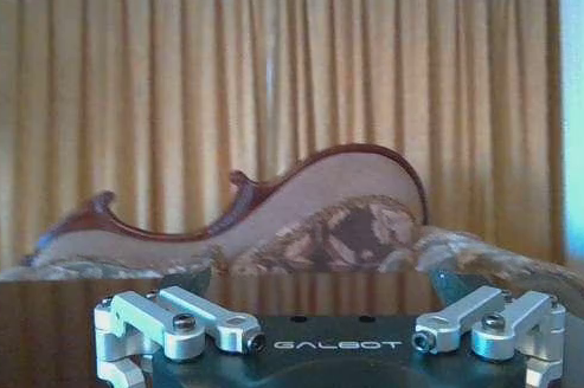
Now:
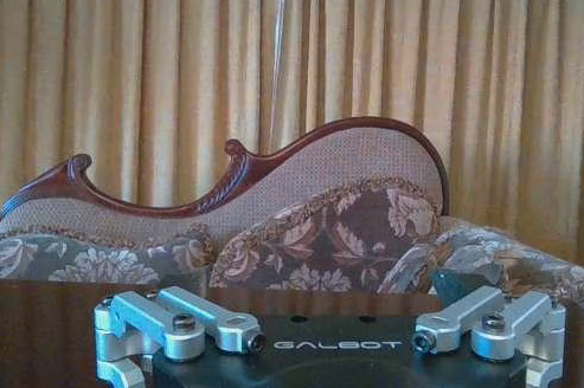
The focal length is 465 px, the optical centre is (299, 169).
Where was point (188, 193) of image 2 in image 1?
[198, 220]
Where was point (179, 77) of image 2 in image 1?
[185, 118]
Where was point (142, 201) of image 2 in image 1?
[158, 230]
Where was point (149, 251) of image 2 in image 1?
[171, 270]
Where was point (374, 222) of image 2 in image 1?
[362, 234]
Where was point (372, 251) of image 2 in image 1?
[362, 258]
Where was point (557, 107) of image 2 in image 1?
[522, 123]
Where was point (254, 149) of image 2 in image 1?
[255, 178]
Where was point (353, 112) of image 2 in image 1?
[340, 140]
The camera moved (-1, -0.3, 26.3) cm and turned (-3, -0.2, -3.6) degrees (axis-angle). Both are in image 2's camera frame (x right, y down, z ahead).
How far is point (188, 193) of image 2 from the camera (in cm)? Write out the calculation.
Match in image 1: (198, 220)
Lens distortion: small
Without the rotation = (198, 220) rotated by (3, 0.2, 3.6) degrees = (198, 189)
Shift in x = 198 − 188 = 10 px
Pixels from centre = 198 − 299 = -101 px
Depth = (focal length × move right − pixels from centre × move ahead) / shift = (465 × (-1) − (-101) × 26.3) / 10 = (-465 − (-2656.3)) / 10 = 2191.3 / 10 = 219.1 cm
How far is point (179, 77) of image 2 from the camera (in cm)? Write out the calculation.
Match in image 1: (185, 118)
Lens distortion: small
Without the rotation = (185, 118) rotated by (3, 0.2, 3.6) degrees = (190, 86)
Shift in x = 190 − 179 = 11 px
Pixels from centre = 190 − 299 = -109 px
Depth = (focal length × move right − pixels from centre × move ahead) / shift = (465 × (-1) − (-109) × 26.3) / 11 = (-465 − (-2866.7)) / 11 = 2401.7 / 11 = 218.3 cm
